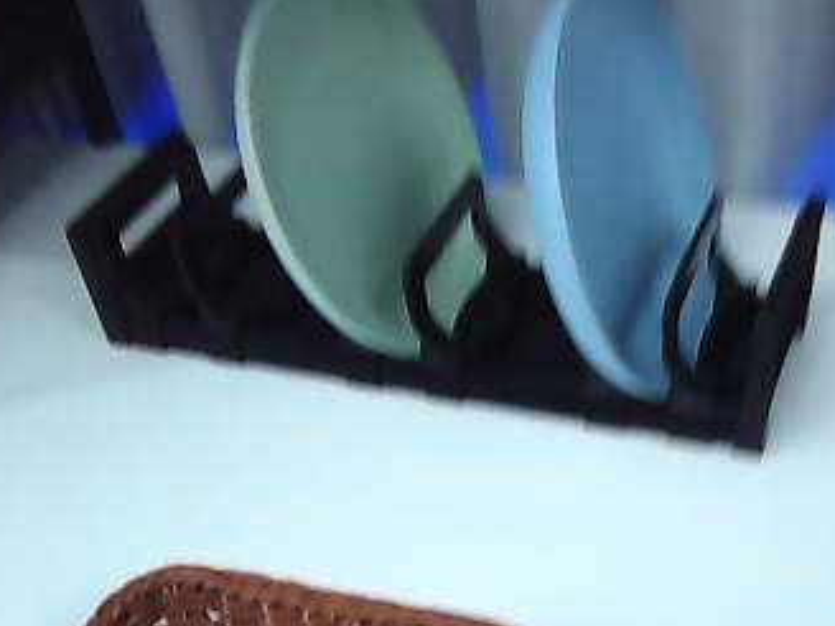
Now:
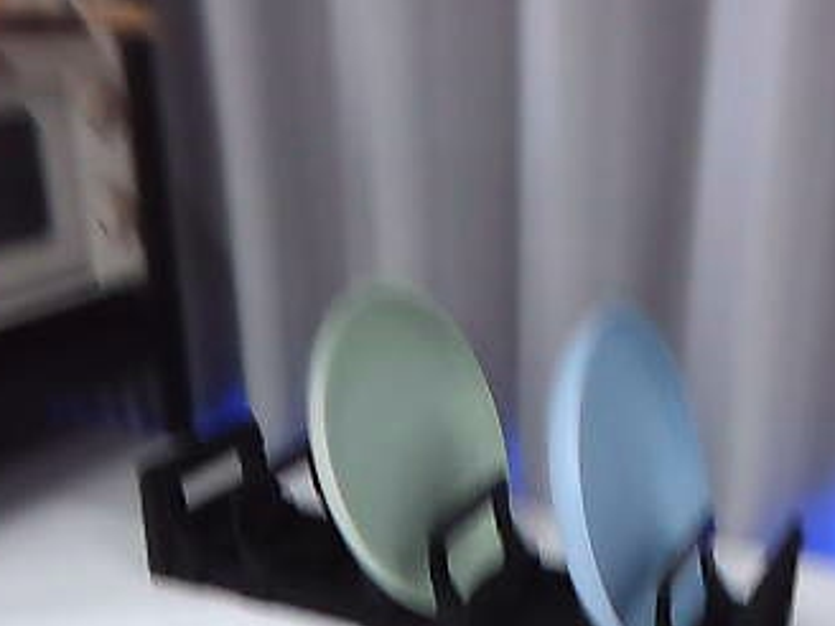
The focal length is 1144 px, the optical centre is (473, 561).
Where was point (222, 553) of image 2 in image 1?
[180, 312]
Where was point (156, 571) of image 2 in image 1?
[113, 338]
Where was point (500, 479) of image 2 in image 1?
[473, 178]
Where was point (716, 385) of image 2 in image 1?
[712, 12]
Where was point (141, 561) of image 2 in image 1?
[94, 326]
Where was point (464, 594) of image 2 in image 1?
[448, 325]
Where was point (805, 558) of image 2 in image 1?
[823, 209]
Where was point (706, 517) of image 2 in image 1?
[711, 204]
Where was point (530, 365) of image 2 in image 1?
[490, 12]
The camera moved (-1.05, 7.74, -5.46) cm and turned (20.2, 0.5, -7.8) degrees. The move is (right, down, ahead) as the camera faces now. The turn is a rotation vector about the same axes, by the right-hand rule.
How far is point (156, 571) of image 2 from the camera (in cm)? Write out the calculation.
In image 1: (113, 338)
Lens distortion: small
Without the rotation = (113, 338) rotated by (-20.2, -0.5, 7.8) degrees = (113, 697)
Disparity in y = 697 − 571 = 126 px
Pixels from centre = 697 − 561 = 136 px
Depth = (focal length × move down − pixels from centre × move ahead) ÷ disparity = (1144 × 7.74 − 136 × (-5.46)) ÷ 126 = (8854.56 − (-742.56)) ÷ 126 = 9597.12 ÷ 126 = 76.2 cm
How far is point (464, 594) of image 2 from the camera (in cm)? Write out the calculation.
In image 1: (448, 325)
Lens distortion: small
Without the rotation = (448, 325) rotated by (-20.2, -0.5, 7.8) degrees = (443, 730)
Disparity in y = 730 − 594 = 136 px
Pixels from centre = 730 − 561 = 169 px
Depth = (focal length × move down − pixels from centre × move ahead) ÷ disparity = (1144 × 7.74 − 169 × (-5.46)) ÷ 136 = (8854.56 − (-922.74)) ÷ 136 = 9777.3 ÷ 136 = 71.9 cm
